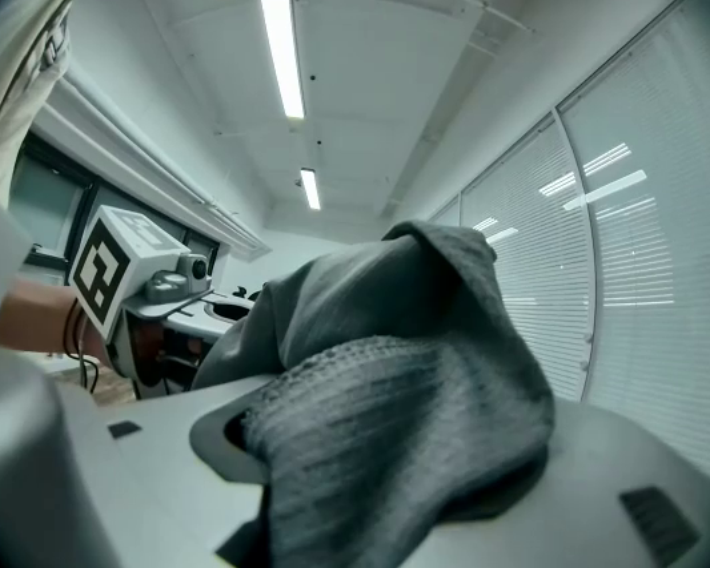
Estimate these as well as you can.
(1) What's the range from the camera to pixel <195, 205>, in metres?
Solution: 2.257 metres.
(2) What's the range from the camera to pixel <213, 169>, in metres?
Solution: 2.377 metres.
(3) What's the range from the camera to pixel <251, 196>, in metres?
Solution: 3.583 metres.
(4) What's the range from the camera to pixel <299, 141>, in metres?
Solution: 2.531 metres.
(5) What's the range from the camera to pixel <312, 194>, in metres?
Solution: 3.182 metres.
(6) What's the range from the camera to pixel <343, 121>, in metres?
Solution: 2.161 metres.
